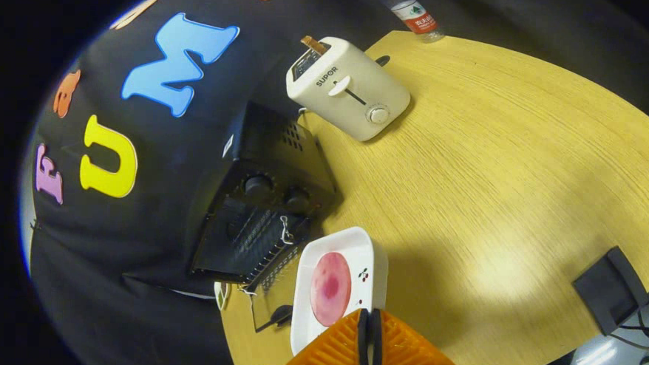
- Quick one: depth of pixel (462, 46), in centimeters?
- 36.5 centimeters.
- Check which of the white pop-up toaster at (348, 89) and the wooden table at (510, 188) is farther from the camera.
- The white pop-up toaster.
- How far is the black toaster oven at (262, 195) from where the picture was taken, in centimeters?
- 32.0 centimeters.
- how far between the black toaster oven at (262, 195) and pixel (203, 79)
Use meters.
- 0.565 meters.
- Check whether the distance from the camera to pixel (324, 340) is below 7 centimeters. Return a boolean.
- False
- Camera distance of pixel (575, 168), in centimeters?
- 13.3 centimeters.
